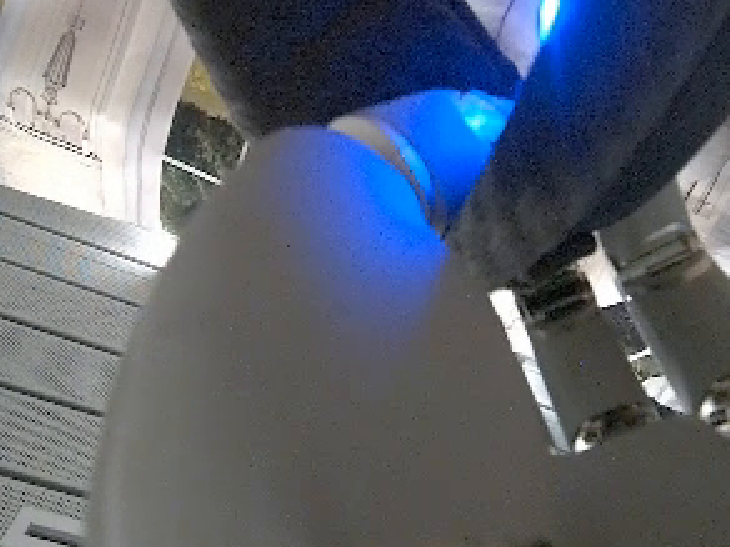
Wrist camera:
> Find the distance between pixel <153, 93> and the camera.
about 572 mm
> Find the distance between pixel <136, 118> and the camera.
about 574 mm
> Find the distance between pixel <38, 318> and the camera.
about 1437 mm
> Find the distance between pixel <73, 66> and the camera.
about 573 mm
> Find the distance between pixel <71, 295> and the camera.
about 1547 mm
